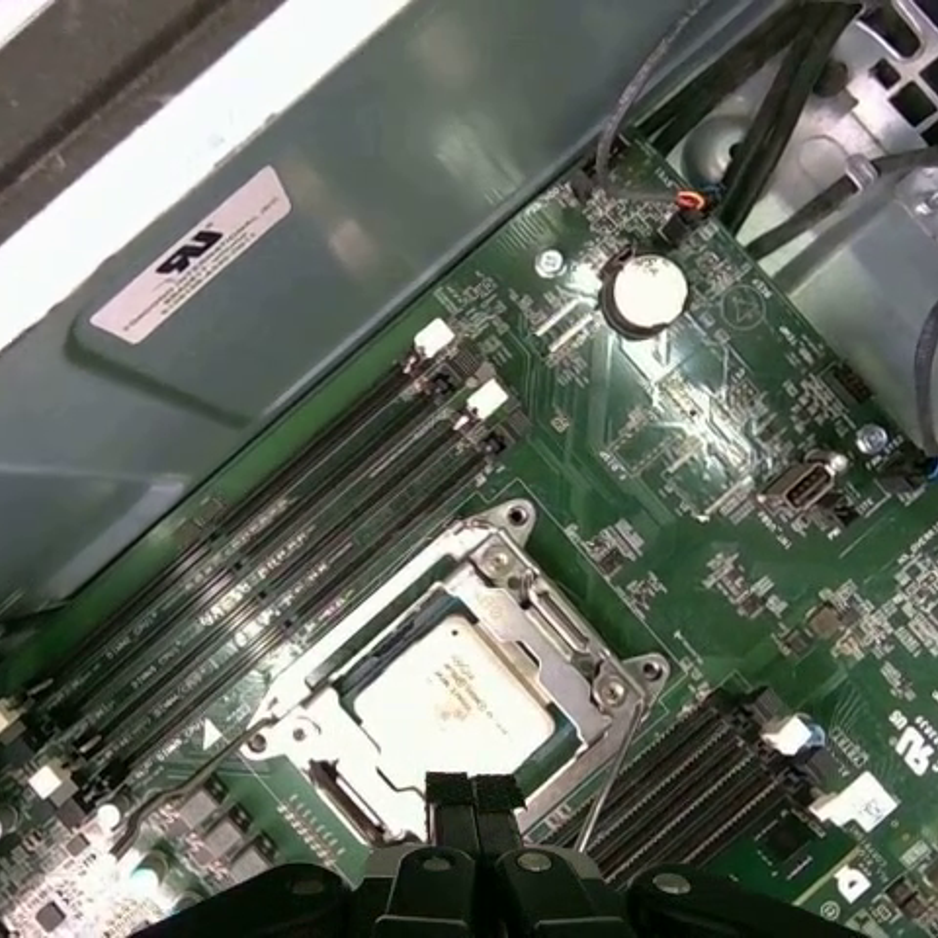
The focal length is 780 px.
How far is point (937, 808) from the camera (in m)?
0.210
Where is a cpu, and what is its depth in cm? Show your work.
Location: (444, 692)
Edges: (381, 774), (510, 669)
Size in the image = sqrt((510 - 381)**2 + (774 - 669)**2) = 166 px
True size ~ 4.4 cm
Depth = focal length * true size / size in the image = 780 * 4.4 / 166 = 20.7 cm
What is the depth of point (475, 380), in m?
0.208
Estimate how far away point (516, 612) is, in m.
0.204
